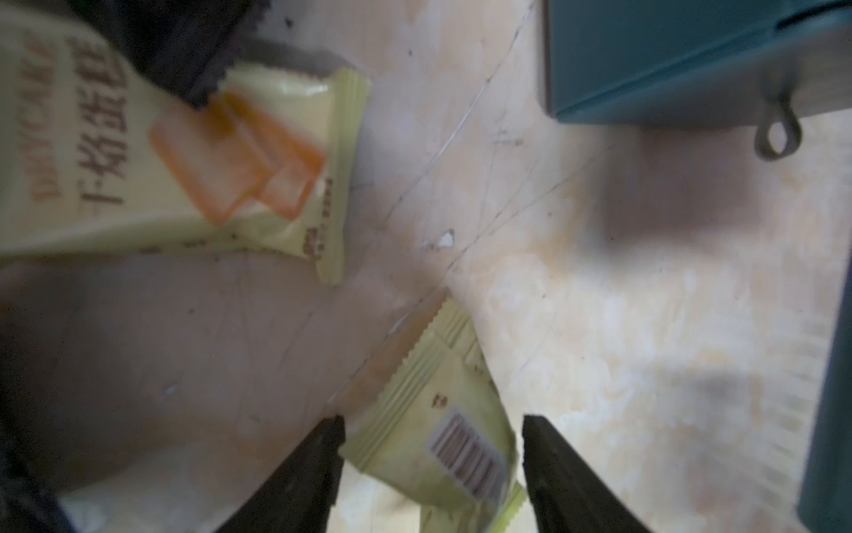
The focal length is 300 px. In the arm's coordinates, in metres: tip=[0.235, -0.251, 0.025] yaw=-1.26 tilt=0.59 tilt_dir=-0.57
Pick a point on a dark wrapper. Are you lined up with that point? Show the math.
Dark wrapper: at (184, 41)
Going straight down, the gripper lands at: (430, 432)
Error right in the image ≈ -0.054 m
Error up in the image ≈ 0.092 m
Image right, in the arm's axes = (cos(yaw), sin(yaw)) = (cos(-1.26), sin(-1.26)) = (0.306, -0.952)
Image up, in the arm's axes = (-sin(yaw), cos(yaw)) = (0.952, 0.306)
Move = error right · image right + error up · image up = -0.054 · (0.306, -0.952) + 0.092 · (0.952, 0.306) = (0.071, 0.080) m
New position = tip + move = (0.235, -0.251) + (0.071, 0.080) = (0.306, -0.171) m
Length of the move = √(0.071² + 0.080²) = 0.107 m
Lined up (within 0.02 m)? 0.107 ≥ 0.02, so no
